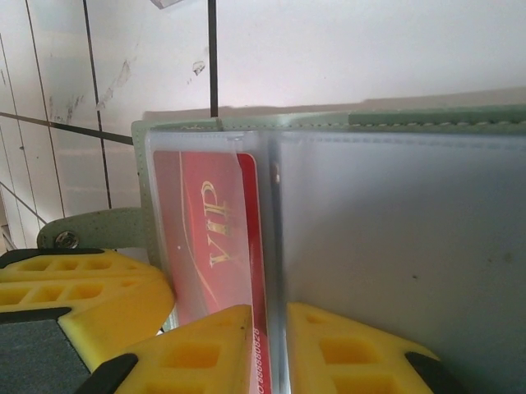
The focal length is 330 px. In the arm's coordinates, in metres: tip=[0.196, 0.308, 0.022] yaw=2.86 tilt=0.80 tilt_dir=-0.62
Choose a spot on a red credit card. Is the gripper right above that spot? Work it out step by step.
Red credit card: pixel (207, 189)
Spot straight below the gripper: (271, 319)
Error right in the picture ≈ -0.024 m
Error up in the picture ≈ 0.036 m
Picture right, in the arm's axes = (cos(yaw), sin(yaw)) = (cos(2.86), sin(2.86)) = (-0.961, 0.278)
Picture up, in the arm's axes = (-sin(yaw), cos(yaw)) = (-0.278, -0.961)
Move = error right × picture right + error up × picture up = -0.024 × (-0.961, 0.278) + 0.036 × (-0.278, -0.961) = (0.013, -0.041) m
New position = tip + move = (0.196, 0.308) + (0.013, -0.041) = (0.209, 0.267) m
Length of the move = √(0.013² + (-0.041)²) = 0.043 m
Lined up (within 0.02 m)? 0.043 ≥ 0.02, so no
